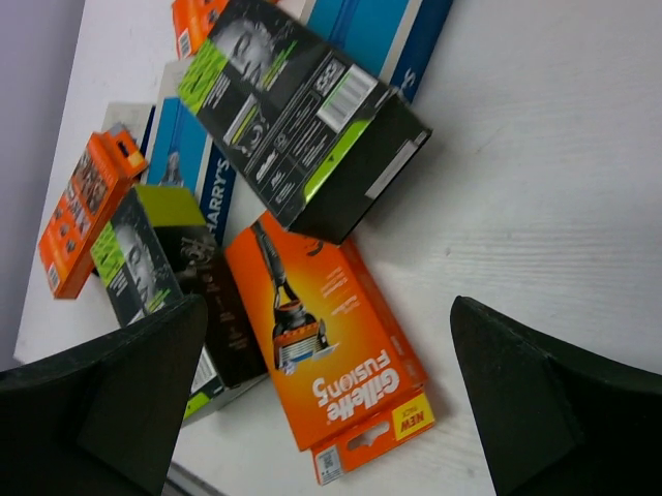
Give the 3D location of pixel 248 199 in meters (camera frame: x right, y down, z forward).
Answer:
(-0.075, -0.044, 0.383)

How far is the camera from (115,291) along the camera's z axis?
0.351 metres

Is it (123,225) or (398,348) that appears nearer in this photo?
(398,348)

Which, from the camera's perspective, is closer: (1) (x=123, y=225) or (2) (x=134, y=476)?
(2) (x=134, y=476)

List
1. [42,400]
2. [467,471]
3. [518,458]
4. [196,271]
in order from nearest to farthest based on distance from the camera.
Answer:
[42,400]
[518,458]
[467,471]
[196,271]

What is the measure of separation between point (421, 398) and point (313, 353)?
79mm

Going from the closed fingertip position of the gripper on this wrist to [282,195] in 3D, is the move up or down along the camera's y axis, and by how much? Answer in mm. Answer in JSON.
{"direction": "up", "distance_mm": 48}

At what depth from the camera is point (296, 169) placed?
9.09 inches

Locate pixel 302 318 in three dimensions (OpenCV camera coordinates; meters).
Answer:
(-0.019, 0.052, 0.293)

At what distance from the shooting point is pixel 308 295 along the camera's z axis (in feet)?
0.960

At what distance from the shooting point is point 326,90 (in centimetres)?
22.8

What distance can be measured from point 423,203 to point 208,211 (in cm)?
20.3

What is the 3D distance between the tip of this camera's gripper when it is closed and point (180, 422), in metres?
0.061

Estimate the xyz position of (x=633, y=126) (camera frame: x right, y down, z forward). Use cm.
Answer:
(16.3, -6.4, 21.5)

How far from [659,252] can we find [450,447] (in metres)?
0.156

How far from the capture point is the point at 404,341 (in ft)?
0.860

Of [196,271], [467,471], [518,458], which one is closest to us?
[518,458]

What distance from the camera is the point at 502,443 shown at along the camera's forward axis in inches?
4.09

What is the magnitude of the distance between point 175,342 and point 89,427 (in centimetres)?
4.2

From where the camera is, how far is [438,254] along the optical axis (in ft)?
0.878

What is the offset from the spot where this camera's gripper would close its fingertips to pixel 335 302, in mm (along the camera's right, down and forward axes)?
(8, 19, 129)

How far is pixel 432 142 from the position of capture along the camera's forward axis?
0.282 m

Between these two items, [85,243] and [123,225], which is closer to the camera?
[123,225]

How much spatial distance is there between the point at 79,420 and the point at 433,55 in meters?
0.301

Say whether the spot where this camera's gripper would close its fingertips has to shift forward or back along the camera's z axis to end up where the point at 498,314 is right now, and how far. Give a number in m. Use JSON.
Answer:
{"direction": "back", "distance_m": 0.031}

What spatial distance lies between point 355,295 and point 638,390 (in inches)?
8.32

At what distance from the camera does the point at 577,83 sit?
0.768 feet
